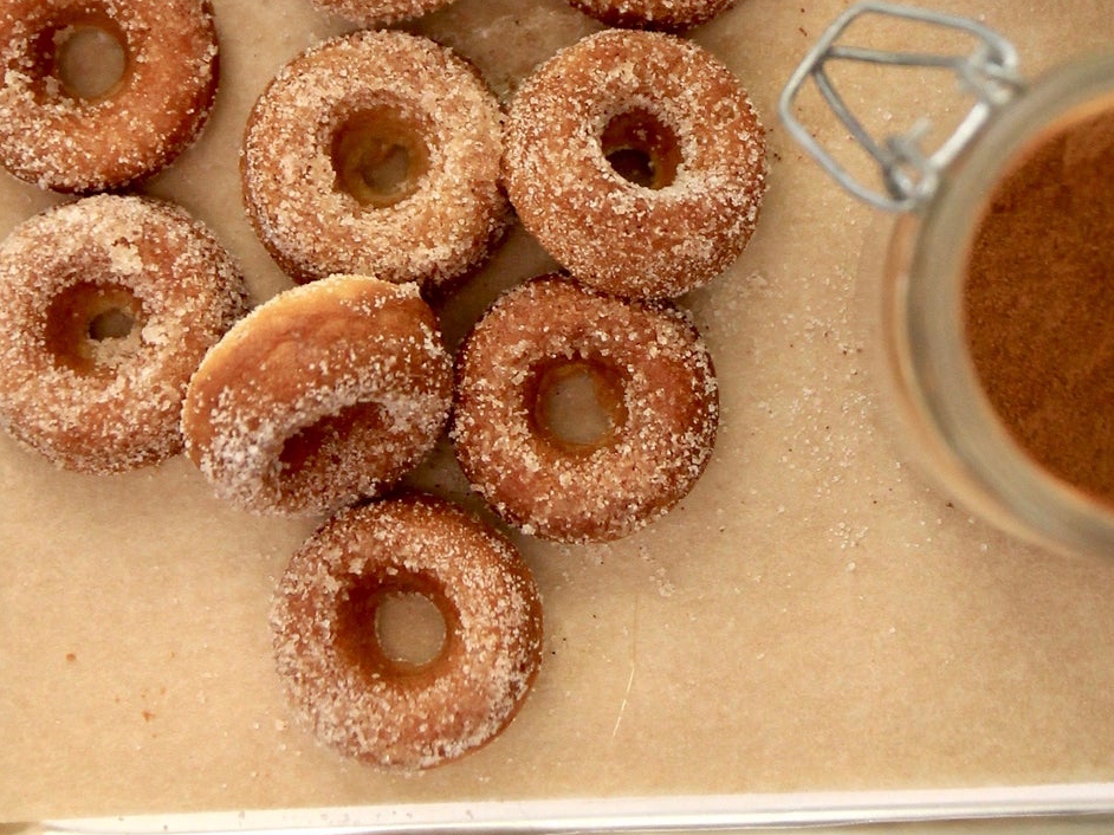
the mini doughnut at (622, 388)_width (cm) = 5
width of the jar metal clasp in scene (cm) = 4
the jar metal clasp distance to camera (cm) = 47
